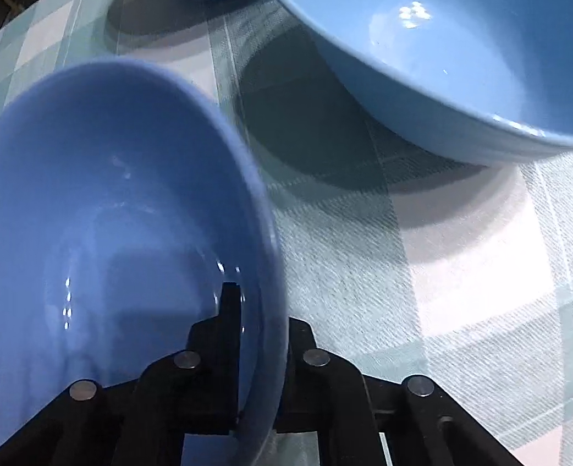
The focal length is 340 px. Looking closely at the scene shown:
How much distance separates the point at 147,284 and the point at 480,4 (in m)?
0.253

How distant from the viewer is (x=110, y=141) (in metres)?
0.137

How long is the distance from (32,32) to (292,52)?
1.077ft

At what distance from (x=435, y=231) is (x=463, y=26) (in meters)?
0.130

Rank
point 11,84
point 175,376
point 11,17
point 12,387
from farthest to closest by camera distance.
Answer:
point 11,17, point 11,84, point 12,387, point 175,376

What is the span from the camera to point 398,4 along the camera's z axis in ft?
0.540

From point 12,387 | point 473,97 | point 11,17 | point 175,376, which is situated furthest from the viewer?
point 11,17

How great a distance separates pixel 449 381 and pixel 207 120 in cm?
15.0

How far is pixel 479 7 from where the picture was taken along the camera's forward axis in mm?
149

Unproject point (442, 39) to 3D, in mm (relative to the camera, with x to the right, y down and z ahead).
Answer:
(96, -110, 160)

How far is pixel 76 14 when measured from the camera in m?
0.244

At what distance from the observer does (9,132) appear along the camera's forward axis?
0.111m

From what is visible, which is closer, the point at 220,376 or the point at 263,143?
the point at 220,376

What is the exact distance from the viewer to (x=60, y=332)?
0.149m

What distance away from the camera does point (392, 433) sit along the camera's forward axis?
6.9cm

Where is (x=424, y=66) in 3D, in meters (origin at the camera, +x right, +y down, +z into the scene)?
(0.078, -0.089, 0.159)

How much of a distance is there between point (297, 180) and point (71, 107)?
114mm

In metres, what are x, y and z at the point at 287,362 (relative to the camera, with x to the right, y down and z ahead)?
(0.001, 0.031, 0.078)

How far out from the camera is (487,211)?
148mm

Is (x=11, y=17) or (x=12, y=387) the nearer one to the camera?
(x=12, y=387)

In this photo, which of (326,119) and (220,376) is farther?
(326,119)

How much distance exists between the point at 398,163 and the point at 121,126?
13.2 cm

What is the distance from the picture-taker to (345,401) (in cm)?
6.5
